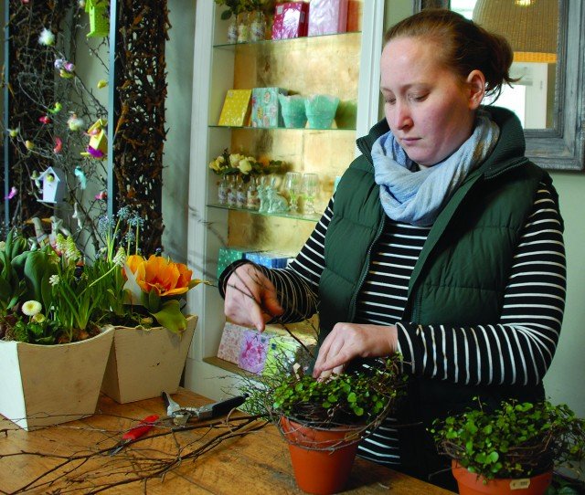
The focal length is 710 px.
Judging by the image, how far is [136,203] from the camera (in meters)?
3.33

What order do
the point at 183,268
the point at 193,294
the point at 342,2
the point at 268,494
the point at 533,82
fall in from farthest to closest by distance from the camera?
the point at 193,294
the point at 342,2
the point at 533,82
the point at 183,268
the point at 268,494

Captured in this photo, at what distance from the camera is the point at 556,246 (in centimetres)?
135

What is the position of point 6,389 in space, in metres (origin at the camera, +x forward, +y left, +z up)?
(1.30, 0.52, -0.26)

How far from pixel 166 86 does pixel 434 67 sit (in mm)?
2285

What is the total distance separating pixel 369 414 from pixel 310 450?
4.0 inches

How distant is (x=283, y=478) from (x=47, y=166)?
3.37m

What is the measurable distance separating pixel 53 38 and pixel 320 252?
2.60m

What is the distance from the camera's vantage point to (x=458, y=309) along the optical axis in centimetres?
138

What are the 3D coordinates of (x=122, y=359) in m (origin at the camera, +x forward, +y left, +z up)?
(1.42, 0.34, -0.22)

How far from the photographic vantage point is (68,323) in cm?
134

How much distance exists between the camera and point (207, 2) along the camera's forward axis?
3355 mm

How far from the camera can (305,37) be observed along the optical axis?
3217 millimetres

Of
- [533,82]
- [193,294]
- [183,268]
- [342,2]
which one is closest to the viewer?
[183,268]

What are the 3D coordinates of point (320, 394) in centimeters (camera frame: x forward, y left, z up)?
(104, -4, -22)

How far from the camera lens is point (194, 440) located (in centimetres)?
125

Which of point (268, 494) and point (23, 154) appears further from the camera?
point (23, 154)

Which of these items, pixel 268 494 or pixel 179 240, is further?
pixel 179 240

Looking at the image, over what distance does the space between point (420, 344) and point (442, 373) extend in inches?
2.6

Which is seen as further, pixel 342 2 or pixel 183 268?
pixel 342 2

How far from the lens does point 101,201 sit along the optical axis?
12.8ft

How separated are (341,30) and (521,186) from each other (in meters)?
1.88

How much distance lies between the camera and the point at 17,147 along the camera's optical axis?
12.9 feet
